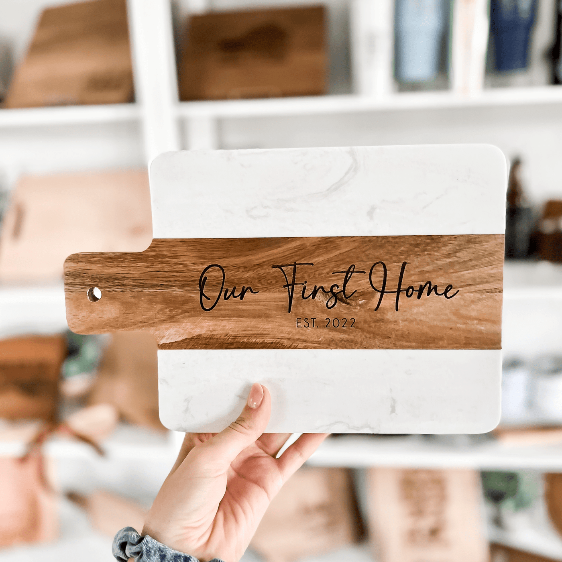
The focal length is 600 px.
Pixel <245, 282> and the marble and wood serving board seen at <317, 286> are 2.1 in apart.
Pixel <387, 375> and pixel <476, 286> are 3.6 in apart.
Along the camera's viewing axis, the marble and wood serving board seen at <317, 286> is 17.0 in out.
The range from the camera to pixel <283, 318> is 17.1 in.
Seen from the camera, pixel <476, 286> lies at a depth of 16.8 in.
